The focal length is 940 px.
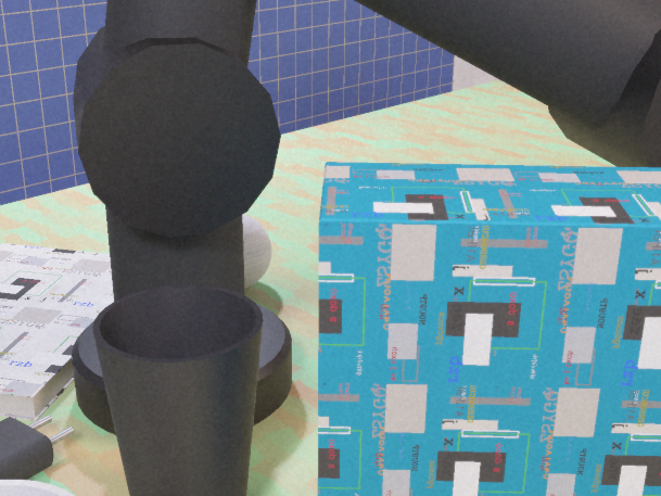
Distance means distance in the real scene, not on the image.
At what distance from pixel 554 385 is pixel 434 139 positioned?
0.75 meters

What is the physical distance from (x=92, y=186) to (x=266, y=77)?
72.3 cm

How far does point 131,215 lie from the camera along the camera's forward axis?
0.47 metres

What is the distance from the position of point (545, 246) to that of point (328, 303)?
3.06 inches

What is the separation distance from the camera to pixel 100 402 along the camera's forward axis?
51.7 cm

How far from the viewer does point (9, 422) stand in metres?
0.50

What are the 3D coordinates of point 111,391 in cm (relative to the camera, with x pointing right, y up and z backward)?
(-9.5, -6.2, -40.8)

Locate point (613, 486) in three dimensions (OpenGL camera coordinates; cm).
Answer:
(10.9, -9.2, -36.0)

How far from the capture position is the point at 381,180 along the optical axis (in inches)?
14.08

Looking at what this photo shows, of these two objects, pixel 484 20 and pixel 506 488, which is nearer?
pixel 506 488

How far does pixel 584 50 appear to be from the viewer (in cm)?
47.6

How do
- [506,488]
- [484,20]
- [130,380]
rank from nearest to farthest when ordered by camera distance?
[506,488] < [130,380] < [484,20]

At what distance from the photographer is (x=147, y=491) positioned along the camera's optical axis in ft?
1.39

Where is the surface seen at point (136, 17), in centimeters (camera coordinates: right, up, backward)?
(-9.4, 11.2, -45.6)

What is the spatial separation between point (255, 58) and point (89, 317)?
0.59m

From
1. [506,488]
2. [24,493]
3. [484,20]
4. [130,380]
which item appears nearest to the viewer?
[24,493]

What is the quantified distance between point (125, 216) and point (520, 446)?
0.23 m

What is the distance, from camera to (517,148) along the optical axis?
3.412 ft

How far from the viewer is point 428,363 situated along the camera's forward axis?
1.119 feet

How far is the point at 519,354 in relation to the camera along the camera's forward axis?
1.111ft

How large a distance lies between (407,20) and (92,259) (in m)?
0.34
